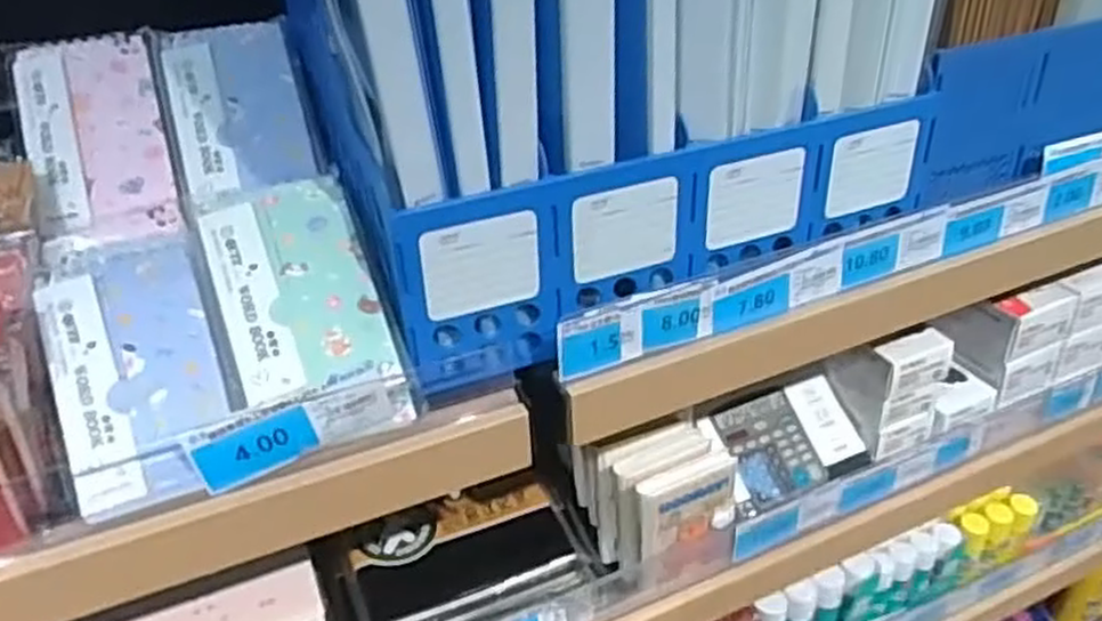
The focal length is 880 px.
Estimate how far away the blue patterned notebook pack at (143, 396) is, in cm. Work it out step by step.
Endpoints: (113, 247), (169, 498)
Physical size ≈ 12.7 cm
Size in pixels = √((169 - 113)² + (498 - 247)²) = 257 px
Distance from the camera = focal length · physical size / size in pixels = 880 · 12.7 / 257 = 43.5 cm
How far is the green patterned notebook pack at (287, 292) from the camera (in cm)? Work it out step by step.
Endpoints: (269, 188), (326, 389)
Physical size ≈ 10.8 cm
Size in pixels = √((326 - 269)² + (389 - 188)²) = 209 px
Distance from the camera = focal length · physical size / size in pixels = 880 · 10.8 / 209 = 45.5 cm
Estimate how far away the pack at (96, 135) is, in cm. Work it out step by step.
Endpoints: (79, 40), (112, 235)
Physical size ≈ 11.8 cm
Size in pixels = √((112 - 79)² + (235 - 40)²) = 198 px
Distance from the camera = focal length · physical size / size in pixels = 880 · 11.8 / 198 = 52.4 cm
